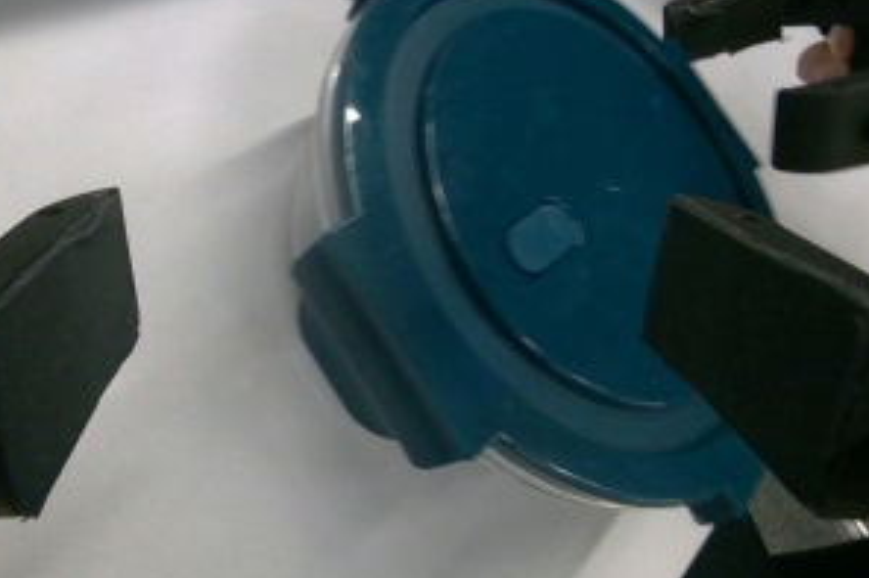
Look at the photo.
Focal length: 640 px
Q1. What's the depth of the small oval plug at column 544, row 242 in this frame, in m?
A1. Around 0.139 metres.

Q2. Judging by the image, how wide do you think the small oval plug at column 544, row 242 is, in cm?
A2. Around 1.1 centimetres.

